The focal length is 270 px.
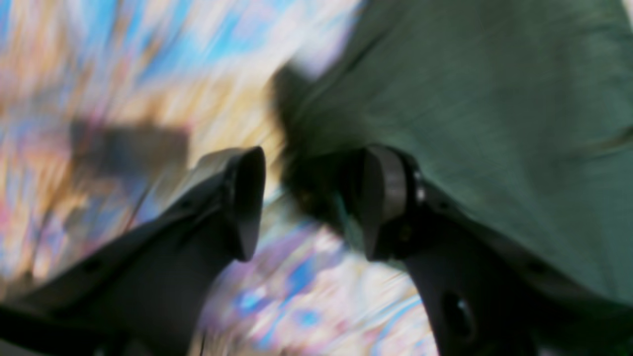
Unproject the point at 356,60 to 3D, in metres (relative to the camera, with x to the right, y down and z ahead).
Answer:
(0.018, -0.063, 0.141)

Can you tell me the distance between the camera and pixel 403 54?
0.145 m

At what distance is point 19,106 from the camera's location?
0.113 m

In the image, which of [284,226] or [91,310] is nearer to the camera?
[91,310]

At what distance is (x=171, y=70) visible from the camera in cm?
12.7

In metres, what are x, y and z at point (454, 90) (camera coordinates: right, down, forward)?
(0.078, -0.053, 0.157)

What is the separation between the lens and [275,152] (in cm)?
14.6

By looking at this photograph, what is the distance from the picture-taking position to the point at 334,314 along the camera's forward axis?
182 millimetres

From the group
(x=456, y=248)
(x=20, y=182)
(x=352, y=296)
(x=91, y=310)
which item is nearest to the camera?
(x=91, y=310)

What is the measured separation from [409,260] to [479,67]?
13.2cm

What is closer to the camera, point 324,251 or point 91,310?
point 91,310

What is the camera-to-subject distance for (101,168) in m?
0.126

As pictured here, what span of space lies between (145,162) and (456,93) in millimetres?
173

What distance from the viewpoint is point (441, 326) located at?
0.075m

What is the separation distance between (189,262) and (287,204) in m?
0.085

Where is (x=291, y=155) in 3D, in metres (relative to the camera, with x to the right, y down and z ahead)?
(-0.016, -0.014, 0.146)

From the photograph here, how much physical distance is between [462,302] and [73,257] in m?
0.170

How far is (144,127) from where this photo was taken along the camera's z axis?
12.8 centimetres

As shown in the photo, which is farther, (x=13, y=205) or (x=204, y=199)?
(x=13, y=205)

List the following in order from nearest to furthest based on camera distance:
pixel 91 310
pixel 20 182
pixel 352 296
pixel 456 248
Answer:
pixel 91 310 < pixel 456 248 < pixel 20 182 < pixel 352 296

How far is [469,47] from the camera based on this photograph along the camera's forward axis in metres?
0.154

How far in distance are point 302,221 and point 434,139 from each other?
0.093 m

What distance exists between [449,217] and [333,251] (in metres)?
0.112
